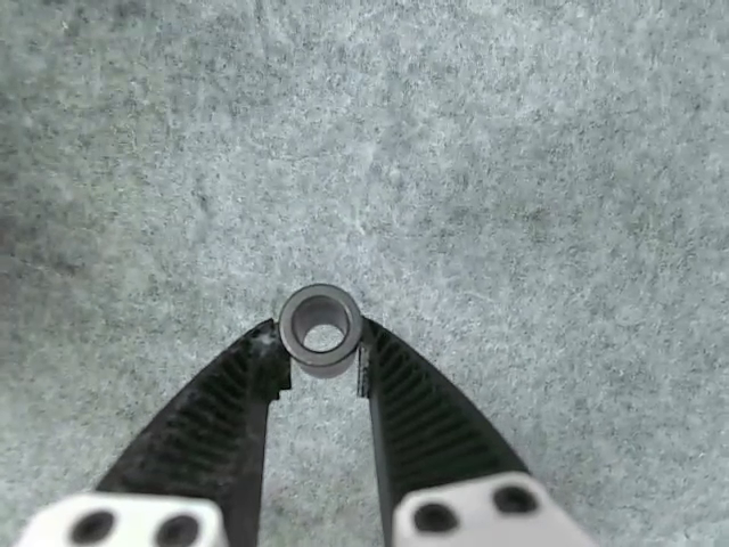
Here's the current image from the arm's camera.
The additional distance from the camera to point (660,176), beyond point (29,81), is 31 mm.
Along the camera's viewing axis, point (211,158) is 187 mm out.
Point (650,364) sits deeper in the scene than point (40,233), by 36 mm.
The depth of point (312,221) is 196 mm.
Between point (211,158) and point (40,233), the distance is 67 mm.
From the lens, point (605,227) is about 208 mm away.
Going straight from point (312,221) to point (605,227) covers 117 mm.
